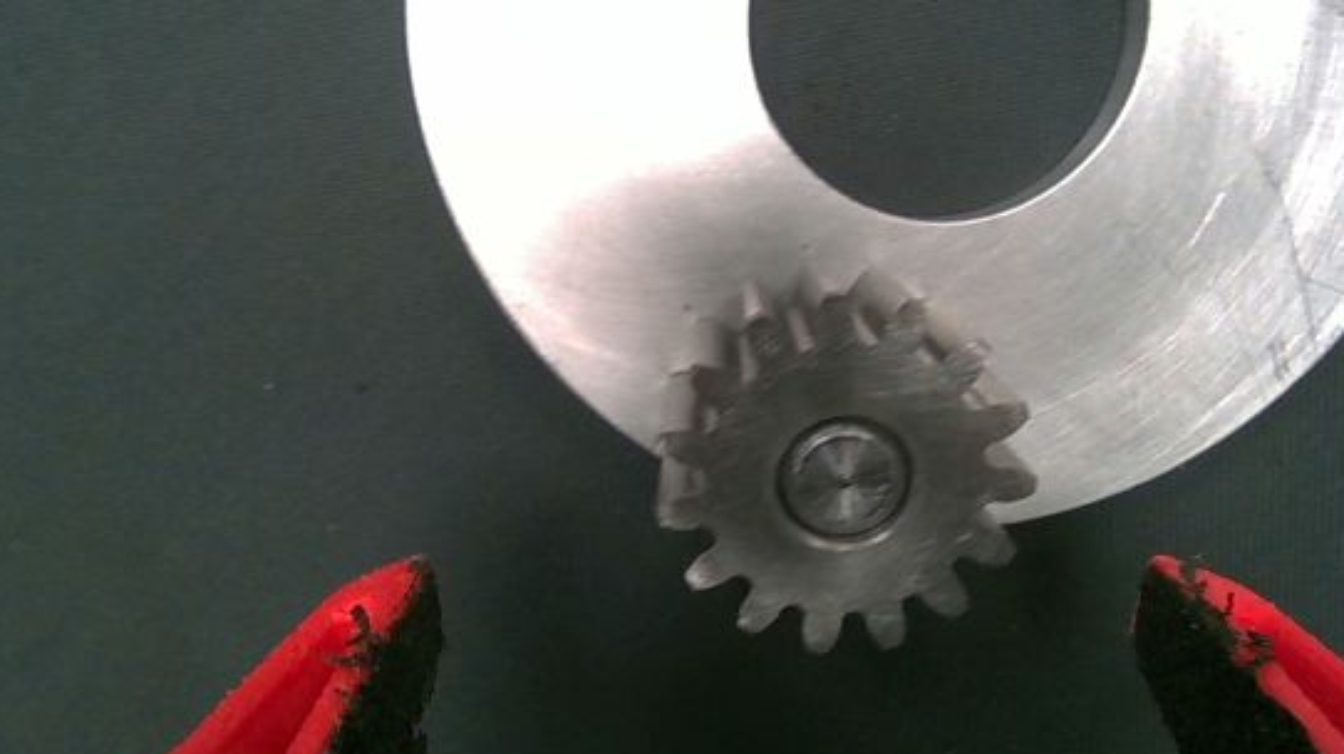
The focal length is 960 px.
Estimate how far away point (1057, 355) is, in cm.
13.1
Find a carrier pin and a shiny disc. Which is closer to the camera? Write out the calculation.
Carrier pin: pixel (846, 474), depth ≈ 10.3 cm
Shiny disc: pixel (628, 207), depth ≈ 12.6 cm
Comparison: 10.3 < 12.6
Closer: carrier pin
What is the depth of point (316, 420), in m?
0.14
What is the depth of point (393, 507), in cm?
14.1
